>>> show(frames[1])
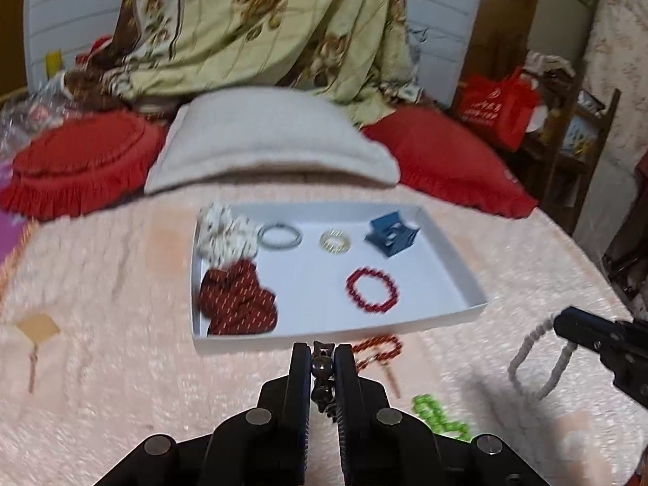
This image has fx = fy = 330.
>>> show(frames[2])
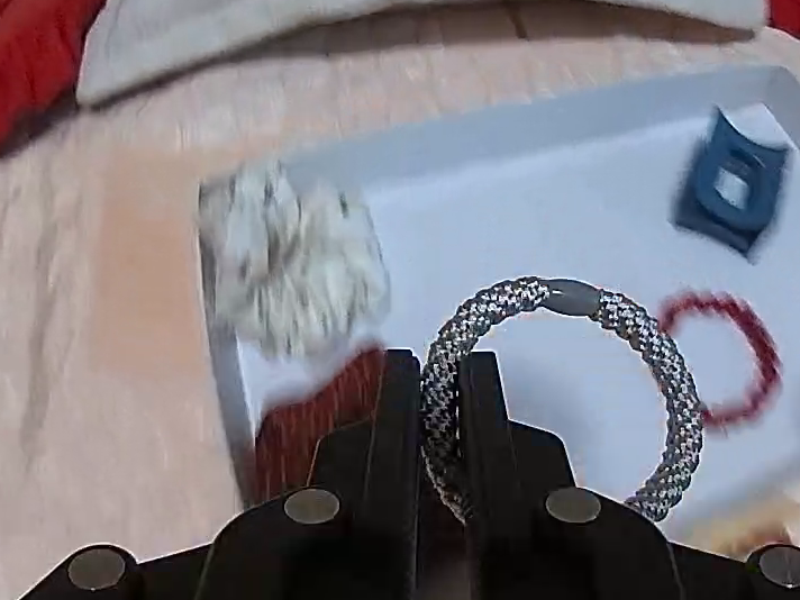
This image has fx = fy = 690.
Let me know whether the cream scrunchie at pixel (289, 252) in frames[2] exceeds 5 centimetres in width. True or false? true
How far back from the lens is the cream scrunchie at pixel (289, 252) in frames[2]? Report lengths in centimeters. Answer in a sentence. The camera's distance to the cream scrunchie at pixel (289, 252) in frames[2] comes out to 27.9 centimetres.
